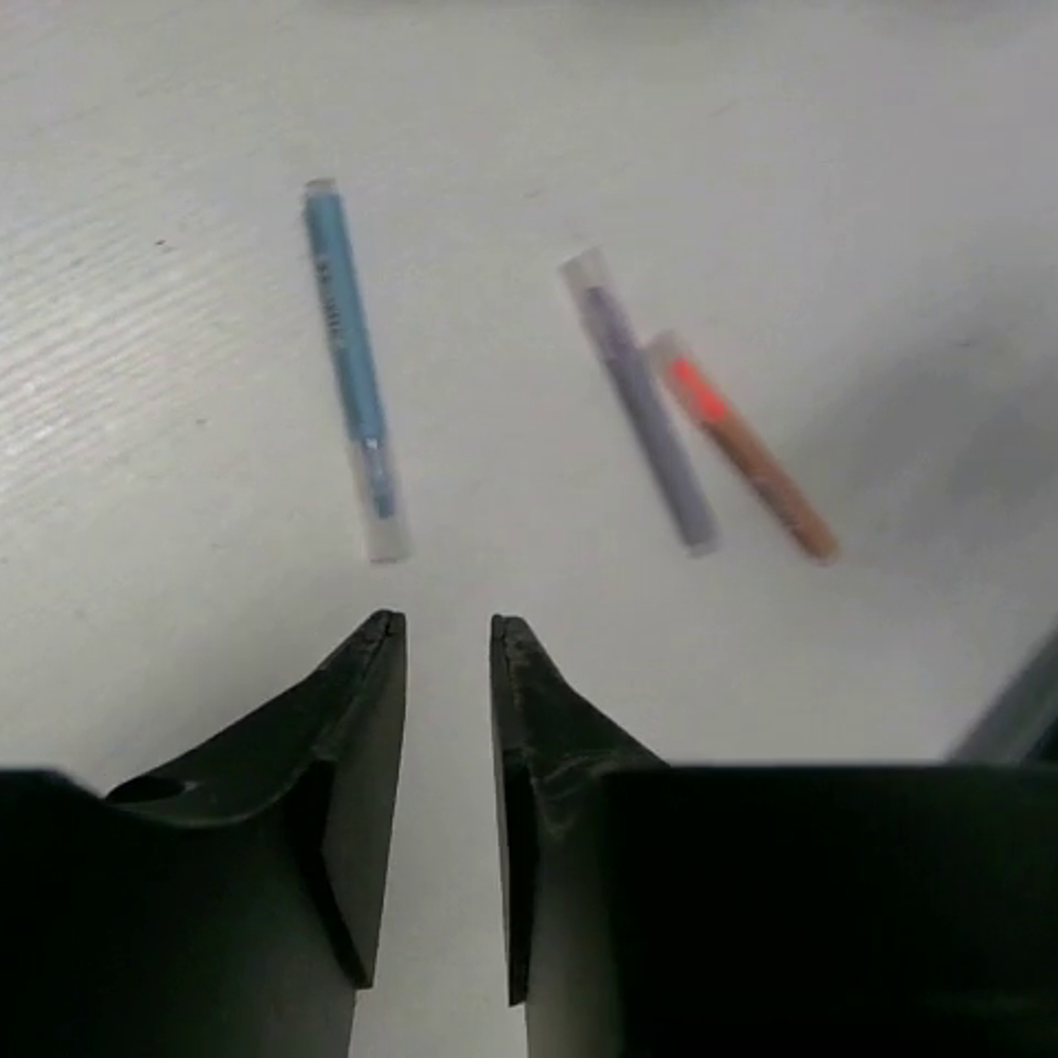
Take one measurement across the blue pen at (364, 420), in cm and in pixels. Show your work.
Real span ≈ 12.2 cm
Opposite edges: (318, 182), (391, 559)
Span in the image = √((391 − 318)² + (559 − 182)²) = 384 px
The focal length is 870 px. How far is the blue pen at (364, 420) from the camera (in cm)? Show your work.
Depth = focal length × real span ÷ span in the image = 870 × 12.2 ÷ 384 = 27.6 cm
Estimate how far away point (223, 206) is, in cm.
26.2
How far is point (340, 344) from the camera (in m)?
0.273
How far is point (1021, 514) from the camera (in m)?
0.410
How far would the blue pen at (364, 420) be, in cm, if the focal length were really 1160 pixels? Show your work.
Depth = focal length × real span ÷ span in the image = 1160 × 12.2 ÷ 384 = 36.9 cm
